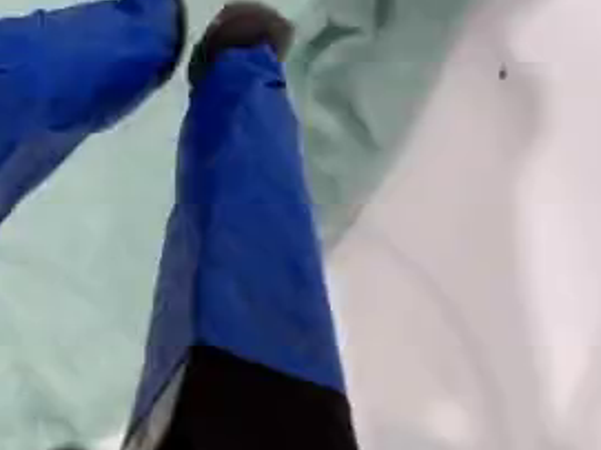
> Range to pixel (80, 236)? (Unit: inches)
Approximately 16.2 in
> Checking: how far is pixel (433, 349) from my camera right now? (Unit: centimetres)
Approximately 34.2 cm
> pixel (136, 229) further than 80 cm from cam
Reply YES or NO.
NO
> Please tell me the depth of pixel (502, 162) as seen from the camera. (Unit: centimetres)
Approximately 33.2 cm
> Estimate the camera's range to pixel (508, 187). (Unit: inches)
Approximately 13.1 in
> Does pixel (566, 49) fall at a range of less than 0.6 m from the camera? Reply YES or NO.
YES
